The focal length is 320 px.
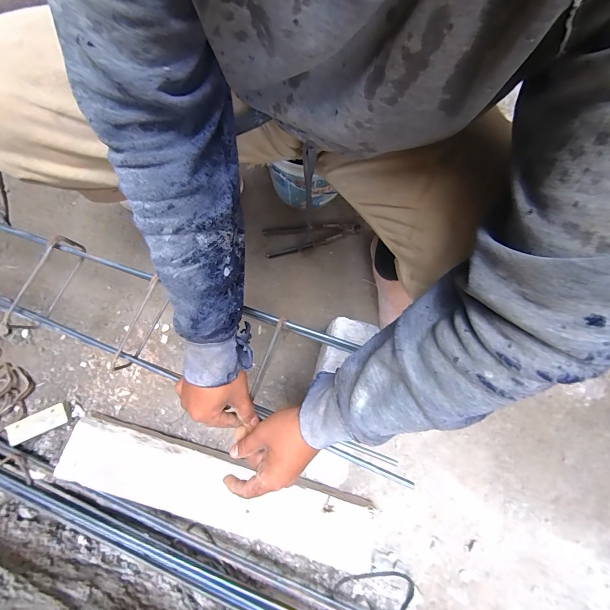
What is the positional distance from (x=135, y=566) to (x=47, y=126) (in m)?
0.686

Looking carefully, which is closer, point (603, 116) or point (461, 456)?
point (603, 116)

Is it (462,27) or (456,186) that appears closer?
(462,27)

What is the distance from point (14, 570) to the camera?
0.499 m

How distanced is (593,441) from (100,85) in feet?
3.153

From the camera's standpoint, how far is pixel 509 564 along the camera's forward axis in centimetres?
62.4

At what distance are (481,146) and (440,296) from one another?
0.465 feet

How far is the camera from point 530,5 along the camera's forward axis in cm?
13.5

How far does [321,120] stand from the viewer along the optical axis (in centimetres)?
29.2

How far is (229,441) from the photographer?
0.647 meters

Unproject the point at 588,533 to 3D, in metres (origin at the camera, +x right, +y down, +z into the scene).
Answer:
(0.548, 0.440, 0.627)

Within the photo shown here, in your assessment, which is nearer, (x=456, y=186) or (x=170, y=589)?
(x=456, y=186)

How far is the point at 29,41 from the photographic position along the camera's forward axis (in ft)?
1.007

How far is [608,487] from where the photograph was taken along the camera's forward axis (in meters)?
0.637

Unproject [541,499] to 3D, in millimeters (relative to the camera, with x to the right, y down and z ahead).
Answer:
(471, 384, 644)

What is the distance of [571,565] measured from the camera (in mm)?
618

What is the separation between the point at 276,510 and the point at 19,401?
54.5cm

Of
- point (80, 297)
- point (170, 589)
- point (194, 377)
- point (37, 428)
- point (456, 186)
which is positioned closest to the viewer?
point (456, 186)

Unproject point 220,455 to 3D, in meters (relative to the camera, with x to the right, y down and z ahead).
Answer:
(-0.160, 0.282, 0.622)

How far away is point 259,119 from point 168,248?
0.197 metres

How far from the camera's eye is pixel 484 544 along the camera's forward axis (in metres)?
0.629

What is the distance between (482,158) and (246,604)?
0.784 meters

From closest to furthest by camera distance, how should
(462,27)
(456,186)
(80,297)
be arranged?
(462,27) → (456,186) → (80,297)
